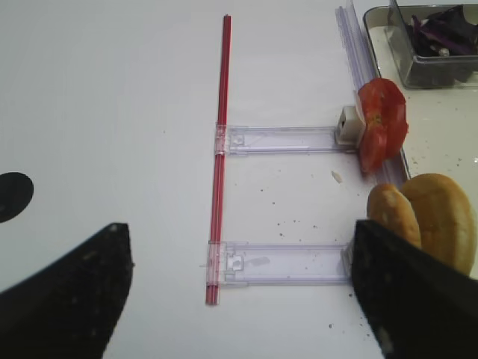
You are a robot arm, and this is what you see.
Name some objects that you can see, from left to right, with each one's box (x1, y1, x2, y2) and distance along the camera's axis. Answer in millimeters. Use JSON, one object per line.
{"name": "red rod", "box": [205, 15, 232, 305], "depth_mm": 320}
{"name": "clear plastic rail", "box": [207, 242, 351, 286], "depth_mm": 332}
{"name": "clear plastic rail", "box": [216, 126, 356, 156], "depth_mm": 410}
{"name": "red tomato slice", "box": [358, 78, 408, 160], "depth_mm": 354}
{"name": "red tomato slice", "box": [359, 124, 387, 174], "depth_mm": 341}
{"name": "bread bun", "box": [367, 184, 421, 248], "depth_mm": 272}
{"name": "white cutting board", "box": [369, 27, 478, 209], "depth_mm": 398}
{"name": "clear plastic container", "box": [385, 0, 478, 88], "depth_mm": 419}
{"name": "bread bun", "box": [401, 174, 477, 275], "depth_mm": 252}

